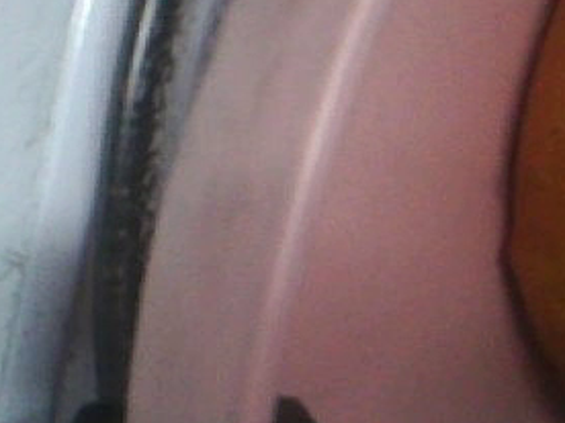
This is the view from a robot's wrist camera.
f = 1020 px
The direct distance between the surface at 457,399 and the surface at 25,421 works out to 7 cm.
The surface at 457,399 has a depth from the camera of 16 cm.
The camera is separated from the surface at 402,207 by 15 cm.
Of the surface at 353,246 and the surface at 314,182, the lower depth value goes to the surface at 314,182.
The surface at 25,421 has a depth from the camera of 12 cm.
